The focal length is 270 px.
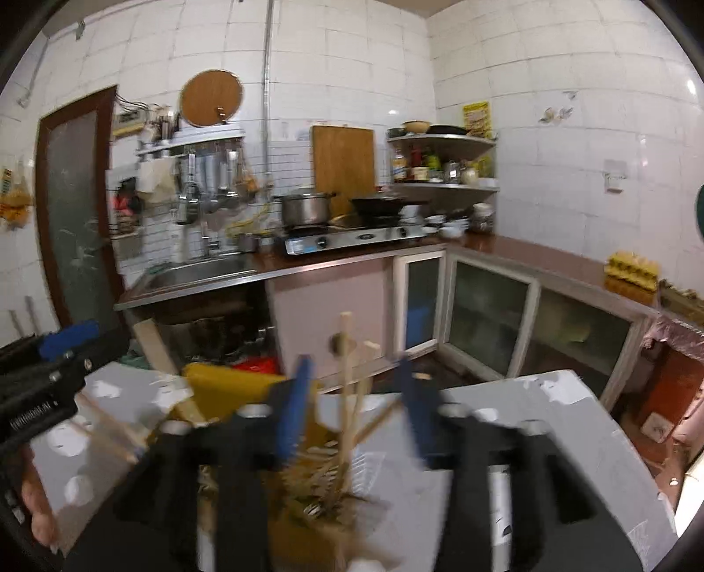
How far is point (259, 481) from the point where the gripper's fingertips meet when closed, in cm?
8.4

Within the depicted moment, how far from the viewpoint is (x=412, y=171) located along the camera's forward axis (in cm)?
163.3

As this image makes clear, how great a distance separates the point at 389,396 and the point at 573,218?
4.952 feet

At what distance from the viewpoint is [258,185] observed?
4.345 feet

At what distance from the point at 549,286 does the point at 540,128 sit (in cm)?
103.8

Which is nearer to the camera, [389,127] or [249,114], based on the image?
[249,114]

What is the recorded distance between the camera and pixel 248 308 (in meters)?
1.06

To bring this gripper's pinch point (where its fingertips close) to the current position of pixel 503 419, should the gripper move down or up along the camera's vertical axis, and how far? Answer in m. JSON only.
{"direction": "down", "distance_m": 0.136}

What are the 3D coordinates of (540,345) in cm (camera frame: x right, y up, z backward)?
(83.2, -25.2, -97.8)

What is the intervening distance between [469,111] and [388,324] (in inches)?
63.53

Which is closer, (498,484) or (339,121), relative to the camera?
(498,484)

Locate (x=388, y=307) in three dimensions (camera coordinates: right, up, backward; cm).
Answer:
(18.0, -9.4, -135.6)

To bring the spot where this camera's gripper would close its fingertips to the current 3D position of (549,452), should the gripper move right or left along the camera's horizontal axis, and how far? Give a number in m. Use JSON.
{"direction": "right", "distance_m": 0.057}

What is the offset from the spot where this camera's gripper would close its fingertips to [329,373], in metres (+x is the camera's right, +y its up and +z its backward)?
(-0.121, -0.390, -1.197)

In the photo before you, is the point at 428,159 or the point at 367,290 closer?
the point at 367,290

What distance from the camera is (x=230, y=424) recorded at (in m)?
0.07

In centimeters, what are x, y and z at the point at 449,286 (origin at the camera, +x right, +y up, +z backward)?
(51.6, 1.5, -138.9)

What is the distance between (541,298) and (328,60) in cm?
181.6

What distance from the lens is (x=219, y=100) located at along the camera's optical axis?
42.49 inches

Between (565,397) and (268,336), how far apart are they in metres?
1.24

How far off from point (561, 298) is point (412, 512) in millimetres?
1038

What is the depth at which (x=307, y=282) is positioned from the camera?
1099 mm

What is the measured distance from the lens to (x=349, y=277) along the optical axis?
47.25 inches

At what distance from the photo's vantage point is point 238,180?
1.26m

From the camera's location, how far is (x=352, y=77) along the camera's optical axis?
4.570ft

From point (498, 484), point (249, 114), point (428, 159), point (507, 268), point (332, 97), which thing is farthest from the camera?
point (428, 159)

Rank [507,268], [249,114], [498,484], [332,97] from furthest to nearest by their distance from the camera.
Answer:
1. [332,97]
2. [249,114]
3. [507,268]
4. [498,484]
